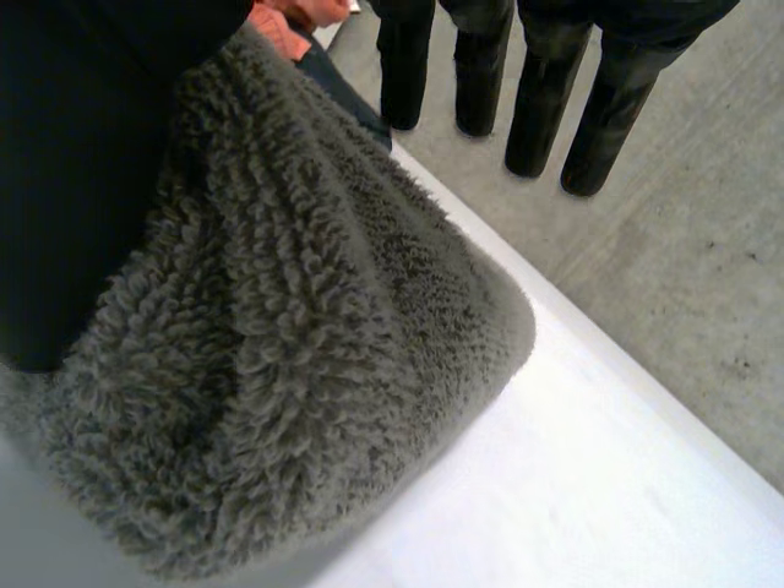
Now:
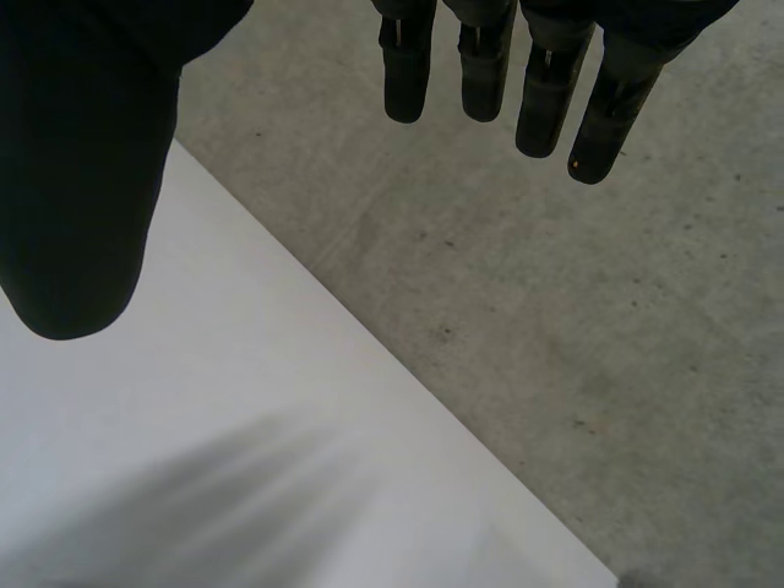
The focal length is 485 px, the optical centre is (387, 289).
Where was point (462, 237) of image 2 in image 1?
[772, 247]
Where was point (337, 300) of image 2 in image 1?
[591, 320]
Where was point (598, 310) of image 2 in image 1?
out of view
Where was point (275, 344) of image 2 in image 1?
[595, 386]
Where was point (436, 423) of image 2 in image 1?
[755, 486]
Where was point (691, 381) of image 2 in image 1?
out of view
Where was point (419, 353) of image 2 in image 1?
[703, 389]
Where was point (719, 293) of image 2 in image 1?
out of view
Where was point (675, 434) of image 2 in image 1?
out of view
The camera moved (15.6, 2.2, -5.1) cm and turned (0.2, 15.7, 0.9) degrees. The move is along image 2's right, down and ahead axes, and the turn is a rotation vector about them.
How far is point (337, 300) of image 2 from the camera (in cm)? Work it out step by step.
In image 1: (591, 320)
Lens distortion: small
With the camera's turn undone = (591, 320) rotated by (-0.2, -15.7, -0.9) degrees = (448, 317)
Disparity in x = 448 - 337 = 111 px
Pixels from centre = 448 - 387 = 61 px
Depth = (focal length × move right - pixels from centre × move ahead) / disparity = (485 × 15.6 - 61 × (-5.1)) / 111 = (7566 - (-311.1)) / 111 = 7877.1 / 111 = 71.0 cm
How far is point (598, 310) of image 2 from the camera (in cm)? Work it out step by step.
In image 1: out of view, so can't triangulate
Depth ≈ 59.9 cm
